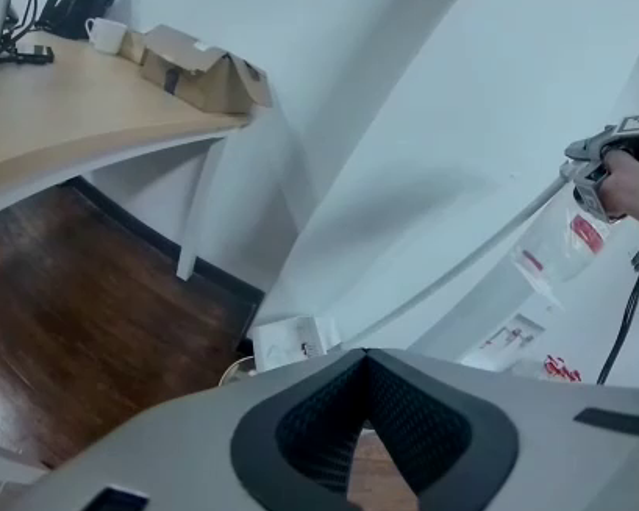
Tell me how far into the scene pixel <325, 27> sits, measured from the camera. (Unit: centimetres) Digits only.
50.6
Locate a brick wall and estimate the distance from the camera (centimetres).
not in this picture
